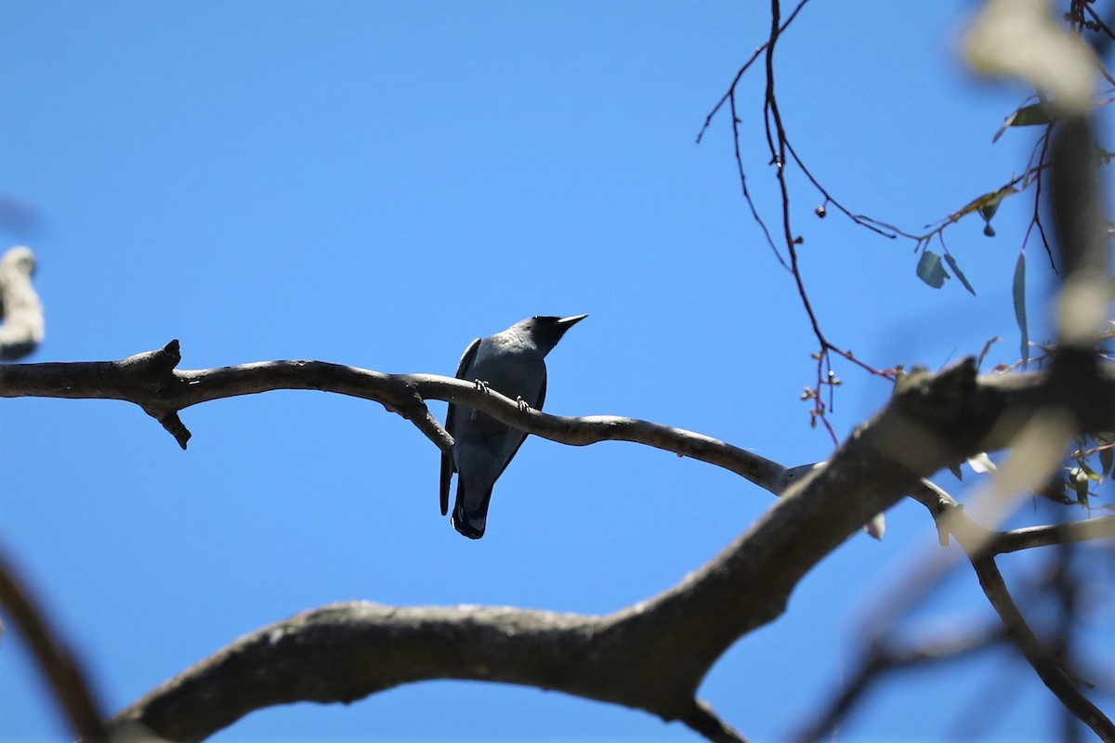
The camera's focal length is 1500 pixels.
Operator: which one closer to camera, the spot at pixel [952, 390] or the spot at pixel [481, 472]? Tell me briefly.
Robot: The spot at pixel [952, 390], it seems.
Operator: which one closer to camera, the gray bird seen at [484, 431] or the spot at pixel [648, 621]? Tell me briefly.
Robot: The spot at pixel [648, 621], it seems.
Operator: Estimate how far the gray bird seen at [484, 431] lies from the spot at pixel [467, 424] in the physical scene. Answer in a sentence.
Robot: The distance is about 0.02m.
